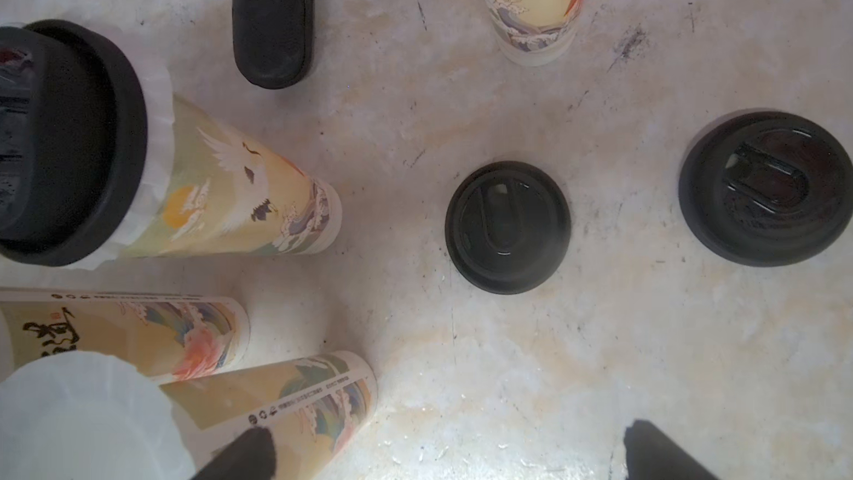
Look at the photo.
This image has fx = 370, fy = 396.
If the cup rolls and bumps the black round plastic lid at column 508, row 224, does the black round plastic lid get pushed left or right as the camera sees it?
right
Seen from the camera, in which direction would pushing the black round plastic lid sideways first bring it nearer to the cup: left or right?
left
